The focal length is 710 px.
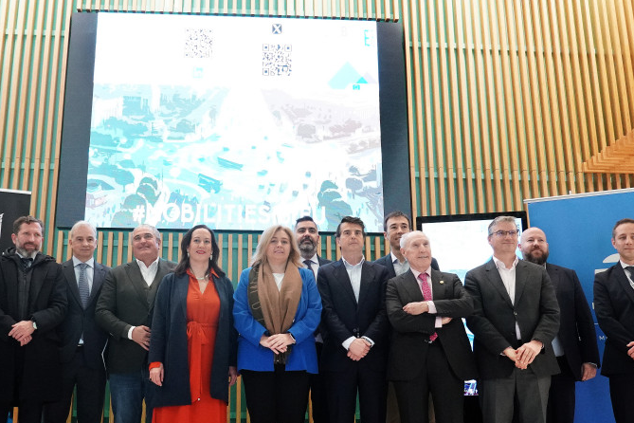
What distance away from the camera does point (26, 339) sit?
3391mm

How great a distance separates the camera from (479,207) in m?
5.90

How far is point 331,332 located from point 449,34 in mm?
3529

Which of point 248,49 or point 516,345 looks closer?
point 516,345

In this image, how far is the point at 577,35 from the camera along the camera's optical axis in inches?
255

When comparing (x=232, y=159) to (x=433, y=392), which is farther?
(x=232, y=159)

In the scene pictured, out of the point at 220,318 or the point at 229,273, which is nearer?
the point at 220,318

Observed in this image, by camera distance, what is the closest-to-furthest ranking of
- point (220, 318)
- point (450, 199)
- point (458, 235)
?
point (220, 318)
point (458, 235)
point (450, 199)

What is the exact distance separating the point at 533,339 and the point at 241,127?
287cm

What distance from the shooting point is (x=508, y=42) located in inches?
249

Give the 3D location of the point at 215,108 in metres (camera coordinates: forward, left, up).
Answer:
(5.61, 0.81, 0.82)

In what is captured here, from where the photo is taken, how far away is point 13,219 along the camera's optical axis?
449 centimetres

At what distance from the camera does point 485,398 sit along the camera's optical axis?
12.1 feet

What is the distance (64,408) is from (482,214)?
291 centimetres

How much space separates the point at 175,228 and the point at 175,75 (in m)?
1.25

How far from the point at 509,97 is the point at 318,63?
1.66 metres

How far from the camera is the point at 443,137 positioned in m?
6.03

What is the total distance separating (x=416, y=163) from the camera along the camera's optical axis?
5914 millimetres

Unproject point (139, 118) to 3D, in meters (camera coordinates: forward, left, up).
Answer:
(5.51, 1.40, 0.74)

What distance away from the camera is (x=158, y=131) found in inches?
216

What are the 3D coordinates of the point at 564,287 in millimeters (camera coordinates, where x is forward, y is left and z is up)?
(4130, -1372, -428)

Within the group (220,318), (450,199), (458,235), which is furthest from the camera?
(450,199)

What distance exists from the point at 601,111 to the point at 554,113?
413mm
